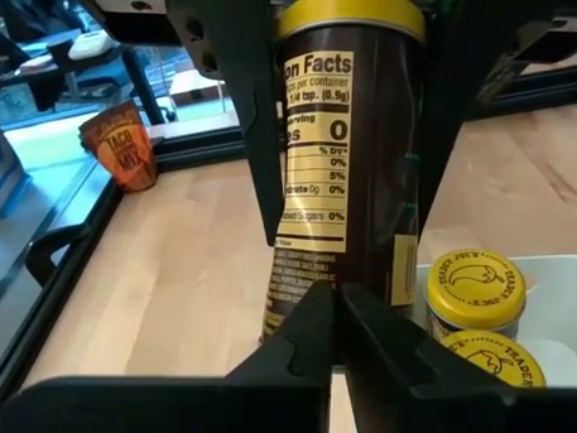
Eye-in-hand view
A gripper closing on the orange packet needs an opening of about 0.071 m.
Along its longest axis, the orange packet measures 0.113 m.
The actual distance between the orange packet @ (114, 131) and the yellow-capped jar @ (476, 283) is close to 0.485 m.
